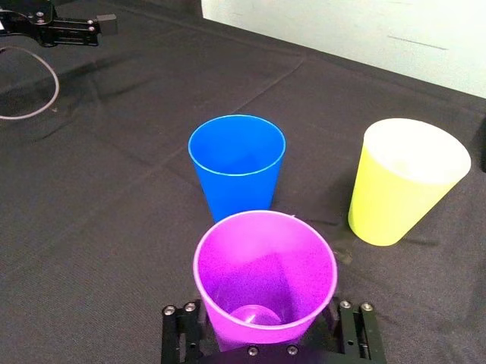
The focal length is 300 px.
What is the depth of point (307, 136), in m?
0.333
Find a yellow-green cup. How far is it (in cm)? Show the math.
Position in the image: (412, 161)
Endpoints: (348, 218), (440, 129)
Apparent size = √((440 - 348)² + (218 - 129)²) = 128 px
True size ≈ 9.0 cm
Depth = focal length × true size / apparent size = 300 × 9.0 / 128 = 21.1 cm
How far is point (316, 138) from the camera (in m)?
0.330
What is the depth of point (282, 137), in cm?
20.1
